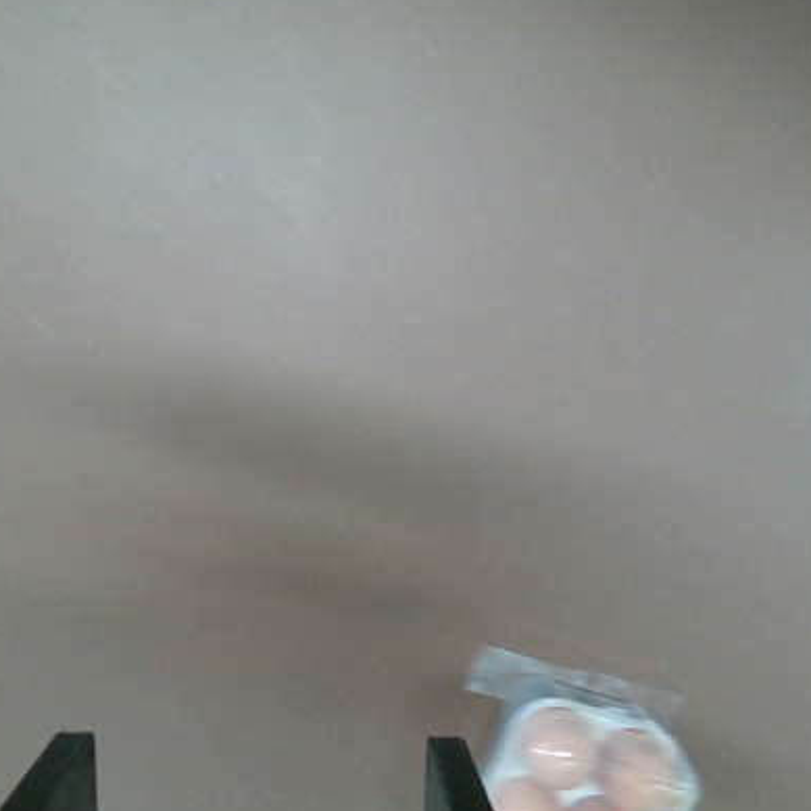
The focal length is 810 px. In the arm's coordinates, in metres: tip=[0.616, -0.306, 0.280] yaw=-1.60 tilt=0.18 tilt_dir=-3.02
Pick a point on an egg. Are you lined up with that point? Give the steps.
Egg: pixel (557, 732)
Where the gripper would land: (276, 440)
Error right in the picture ≈ 0.151 m
Error up in the picture ≈ -0.159 m
Picture right, in the arm's axes = (cos(yaw), sin(yaw)) = (cos(-1.60), sin(-1.60)) = (-0.029, -1.000)
Picture up, in the arm's axes = (-sin(yaw), cos(yaw)) = (1.000, -0.029)
Move = error right * picture right + error up * picture up = 0.151 * (-0.029, -1.000) + (-0.159) * (1.000, -0.029) = (-0.163, -0.146) m
New position = tip + move = (0.616, -0.306) + (-0.163, -0.146) = (0.453, -0.452) m
Distance to move = sqrt((-0.163)^2 + (-0.146)^2) = 0.219 m
Lined up (within 0.02 m)? 0.219 >= 0.02, so no
